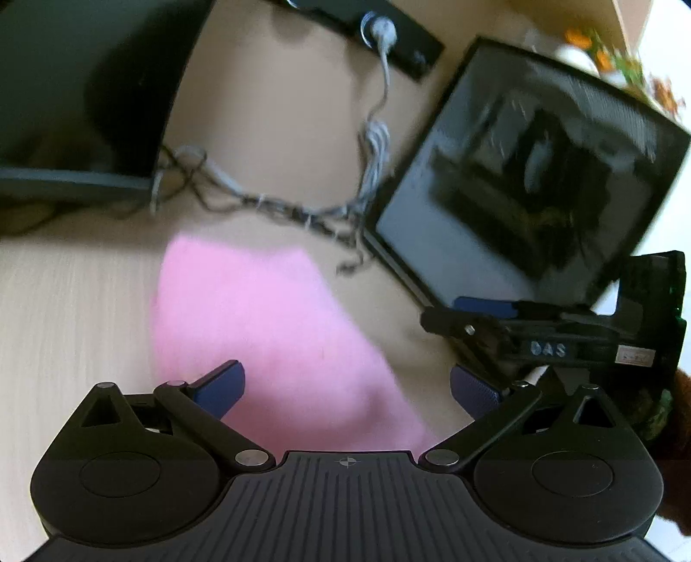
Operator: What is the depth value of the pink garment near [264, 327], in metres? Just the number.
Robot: 0.238
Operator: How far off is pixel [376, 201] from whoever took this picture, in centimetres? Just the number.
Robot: 52.7
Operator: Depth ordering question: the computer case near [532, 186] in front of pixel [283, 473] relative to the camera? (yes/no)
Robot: No
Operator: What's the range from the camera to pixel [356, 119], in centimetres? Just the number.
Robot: 46.0
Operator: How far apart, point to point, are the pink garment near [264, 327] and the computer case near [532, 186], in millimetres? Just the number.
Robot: 337
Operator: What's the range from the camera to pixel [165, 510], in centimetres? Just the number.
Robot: 4.0
